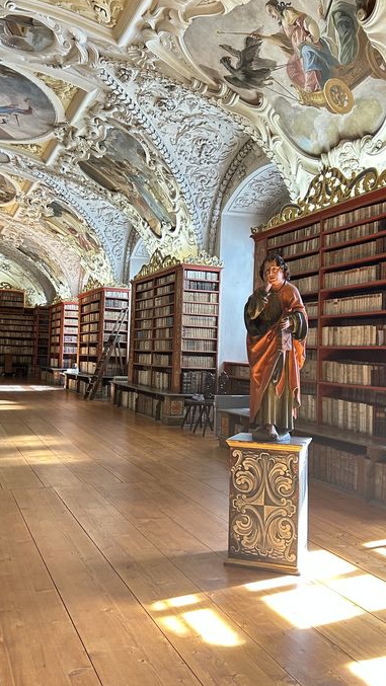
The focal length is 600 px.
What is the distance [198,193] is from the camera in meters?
13.4

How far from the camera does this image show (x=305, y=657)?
3.12 m

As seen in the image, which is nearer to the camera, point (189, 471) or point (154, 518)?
point (154, 518)

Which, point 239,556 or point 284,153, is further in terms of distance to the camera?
point 284,153

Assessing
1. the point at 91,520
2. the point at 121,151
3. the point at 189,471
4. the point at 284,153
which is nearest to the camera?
the point at 91,520

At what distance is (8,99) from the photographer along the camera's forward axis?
12.7m

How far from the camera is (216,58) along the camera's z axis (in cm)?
927

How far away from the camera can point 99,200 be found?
18.3 metres

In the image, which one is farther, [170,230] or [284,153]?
[170,230]

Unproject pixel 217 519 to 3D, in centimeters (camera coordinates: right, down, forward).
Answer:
(23, 169, 572)

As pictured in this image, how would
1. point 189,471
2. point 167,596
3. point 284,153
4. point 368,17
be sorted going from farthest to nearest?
1. point 284,153
2. point 189,471
3. point 368,17
4. point 167,596

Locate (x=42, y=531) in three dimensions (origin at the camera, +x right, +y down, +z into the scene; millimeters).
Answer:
(-1322, 1650, 5215)

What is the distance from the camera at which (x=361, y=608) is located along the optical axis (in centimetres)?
377

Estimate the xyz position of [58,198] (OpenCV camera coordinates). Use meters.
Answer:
(-4.24, -4.56, 18.70)

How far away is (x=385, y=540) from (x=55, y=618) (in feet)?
9.97

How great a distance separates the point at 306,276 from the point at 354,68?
113 inches

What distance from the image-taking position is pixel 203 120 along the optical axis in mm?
11826

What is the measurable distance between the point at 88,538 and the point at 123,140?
1019 cm

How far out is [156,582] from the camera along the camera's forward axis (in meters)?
4.11

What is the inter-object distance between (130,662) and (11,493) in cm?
392

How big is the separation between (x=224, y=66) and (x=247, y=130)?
1.33 m

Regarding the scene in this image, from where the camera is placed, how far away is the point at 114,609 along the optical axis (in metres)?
3.66

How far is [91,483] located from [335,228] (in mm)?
4609
